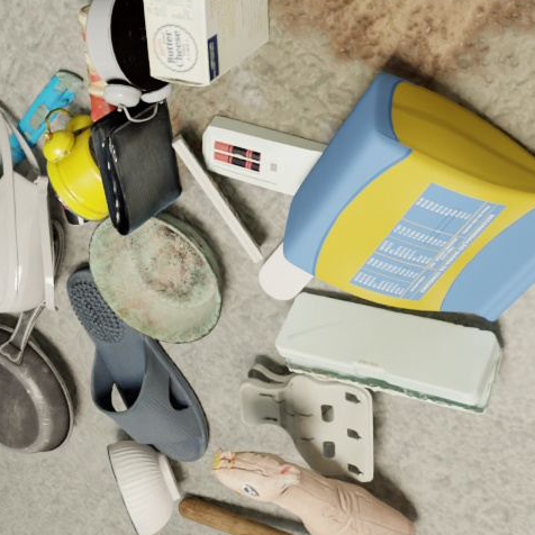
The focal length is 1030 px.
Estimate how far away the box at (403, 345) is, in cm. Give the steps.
Edges: (279, 329), (496, 375)
True span ≈ 20.2 cm
Span in pixels = √((496 - 279)² + (375 - 329)²) = 222 px
Depth = focal length · true span / span in pixels = 1030 · 20.2 / 222 = 93.7 cm
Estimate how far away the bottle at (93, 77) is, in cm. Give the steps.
Edges: (87, 4), (100, 118)
True span ≈ 10.6 cm
Span in pixels = √((100 - 87)² + (118 - 4)²) = 115 px
Depth = focal length · true span / span in pixels = 1030 · 10.6 / 115 = 94.9 cm
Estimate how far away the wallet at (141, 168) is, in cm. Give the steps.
Edges: (111, 112), (142, 225)
True span ≈ 11.0 cm
Span in pixels = √((142 - 111)² + (225 - 112)²) = 117 px
Depth = focal length · true span / span in pixels = 1030 · 11.0 / 117 = 96.8 cm
